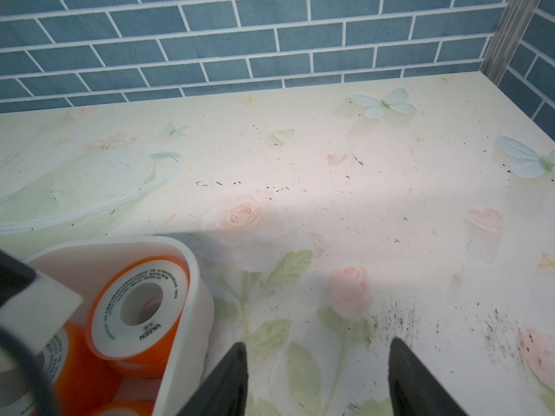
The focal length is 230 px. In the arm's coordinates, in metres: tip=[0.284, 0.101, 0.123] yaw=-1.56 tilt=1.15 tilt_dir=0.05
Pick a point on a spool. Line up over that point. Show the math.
Spool: at (138, 305)
Where the gripper would land: (325, 383)
Offset right in the picture ≈ -0.147 m
Offset up in the picture ≈ 0.044 m
Picture right, in the arm's axes = (cos(yaw), sin(yaw)) = (cos(-1.56), sin(-1.56)) = (0.011, -1.000)
Picture up, in the arm's axes = (-sin(yaw), cos(yaw)) = (1.000, 0.011)
Move = offset right * picture right + offset up * picture up = -0.147 * (0.011, -1.000) + 0.044 * (1.000, 0.011) = (0.042, 0.147) m
New position = tip + move = (0.284, 0.101) + (0.042, 0.147) = (0.326, 0.248) m
Length of the move = sqrt(0.042^2 + 0.147^2) = 0.153 m
Already lined up (within 0.02 m)? 0.153 >= 0.02, so no
